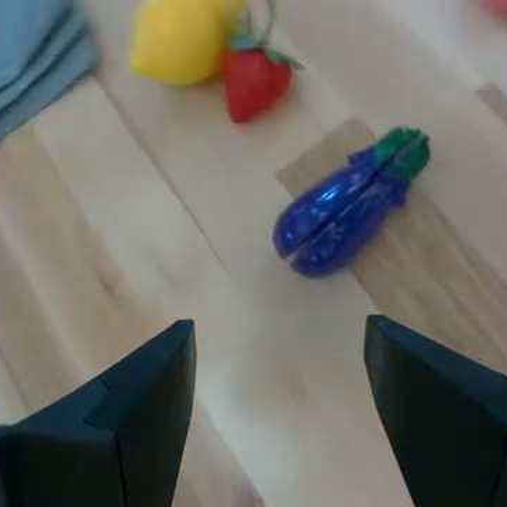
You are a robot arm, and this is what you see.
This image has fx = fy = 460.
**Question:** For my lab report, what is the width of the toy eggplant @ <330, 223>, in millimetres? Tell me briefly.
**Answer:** Measured across, the toy eggplant @ <330, 223> comes to 27 mm.

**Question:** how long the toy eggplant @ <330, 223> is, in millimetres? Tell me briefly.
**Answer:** Taking its longest dimension, the toy eggplant @ <330, 223> measures about 73 mm.

